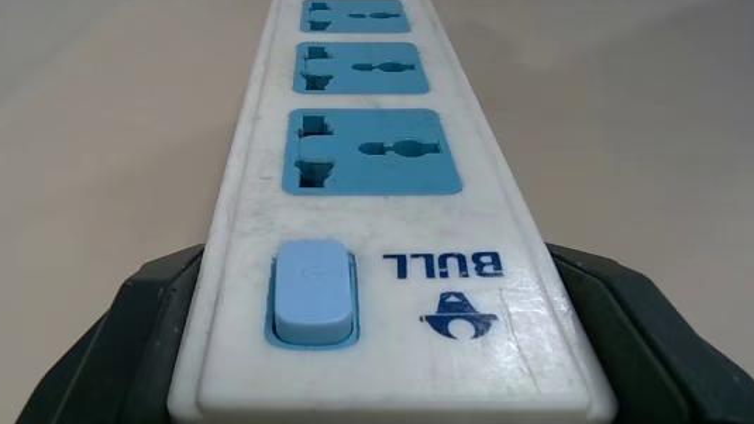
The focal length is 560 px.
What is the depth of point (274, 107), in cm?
12.3
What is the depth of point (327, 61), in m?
0.14
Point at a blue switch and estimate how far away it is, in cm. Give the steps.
Pixel: (313, 306)
Opposite edges: (274, 292), (354, 292)
Size in pixels = 354 - 274 = 80 px
Actual size ≈ 1.1 cm
Depth = focal length * actual size / size in pixels = 560 * 1.1 / 80 = 7.7 cm
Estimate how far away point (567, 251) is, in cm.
8.6
